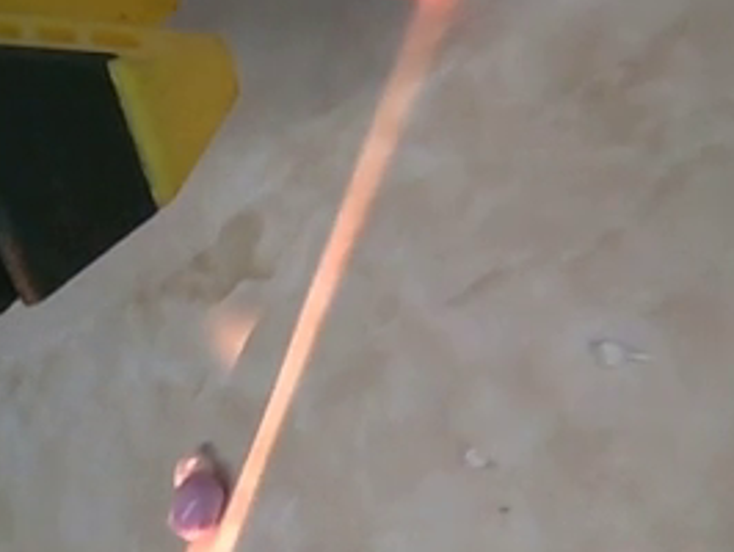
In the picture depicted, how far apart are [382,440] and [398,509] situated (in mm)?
21

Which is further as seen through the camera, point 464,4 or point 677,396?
point 464,4

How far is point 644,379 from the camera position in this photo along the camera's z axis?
0.843 ft

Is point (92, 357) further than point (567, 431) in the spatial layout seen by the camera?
Yes

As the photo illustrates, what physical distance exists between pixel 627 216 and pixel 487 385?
61 millimetres

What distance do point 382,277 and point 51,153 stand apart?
115 mm

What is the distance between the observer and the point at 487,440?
290 millimetres

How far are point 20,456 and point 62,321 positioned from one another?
6.1cm

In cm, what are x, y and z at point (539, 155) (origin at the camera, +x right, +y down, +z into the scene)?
(4.6, -3.2, 29.0)

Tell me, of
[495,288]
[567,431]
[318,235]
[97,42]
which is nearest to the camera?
[97,42]

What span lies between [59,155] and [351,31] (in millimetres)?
136

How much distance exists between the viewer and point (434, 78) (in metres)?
0.322

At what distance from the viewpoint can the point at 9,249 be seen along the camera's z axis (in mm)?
246

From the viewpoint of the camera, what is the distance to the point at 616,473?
259 millimetres

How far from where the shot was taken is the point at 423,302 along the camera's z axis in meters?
0.314

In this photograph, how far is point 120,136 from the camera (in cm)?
24.4

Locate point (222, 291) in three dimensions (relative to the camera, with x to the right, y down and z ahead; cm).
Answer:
(-4.8, 0.6, 38.3)

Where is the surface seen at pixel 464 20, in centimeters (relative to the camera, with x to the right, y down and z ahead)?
(2.9, -7.3, 31.6)

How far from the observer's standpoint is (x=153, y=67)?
246mm

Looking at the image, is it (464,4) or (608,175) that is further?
(464,4)

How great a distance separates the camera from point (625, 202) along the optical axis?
26.7 cm

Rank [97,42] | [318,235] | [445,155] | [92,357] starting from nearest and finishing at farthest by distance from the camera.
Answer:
[97,42] < [445,155] < [318,235] < [92,357]

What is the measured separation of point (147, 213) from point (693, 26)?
0.447ft
